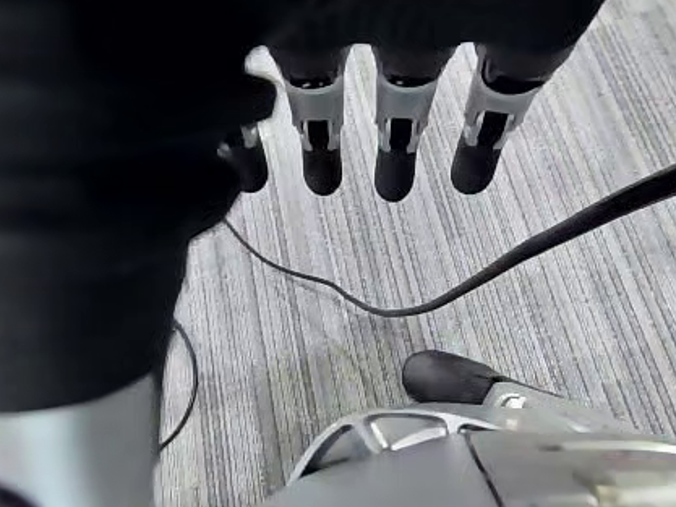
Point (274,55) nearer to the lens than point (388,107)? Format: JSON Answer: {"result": true}
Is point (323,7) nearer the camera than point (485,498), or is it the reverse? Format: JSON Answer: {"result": "point (323,7)"}
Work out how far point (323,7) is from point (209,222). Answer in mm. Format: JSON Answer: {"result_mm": 33}
